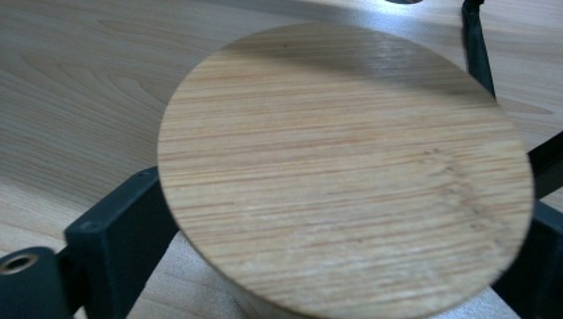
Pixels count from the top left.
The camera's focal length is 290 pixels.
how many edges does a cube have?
twelve edges
What's the camera depth reading for the point at x=174, y=291? Report lengths in inches. Roughly is fine. Return JSON.
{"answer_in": 5}
how far is the round bamboo lid near x=345, y=173 from the point at x=174, y=291 in real life
Report lengths in inches. Roughly is fine. Return JSON.
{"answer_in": 4}
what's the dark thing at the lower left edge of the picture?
part of a black gripper
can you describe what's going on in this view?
a round, light wooden lid fills most of the view, seen from above at an angle. black gripper parts sit on either side of it, and there's a pale wood-grain surface underneath. some light is reflecting off the surface near the top.
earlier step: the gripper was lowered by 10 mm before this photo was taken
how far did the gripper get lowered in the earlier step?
it was lowered by 10 mm.
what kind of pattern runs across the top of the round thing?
fine, streaky wood grain lines
Is the round bamboo lid near x=345, y=173 less than 2 inches from the camera? Return JSON.
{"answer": false}
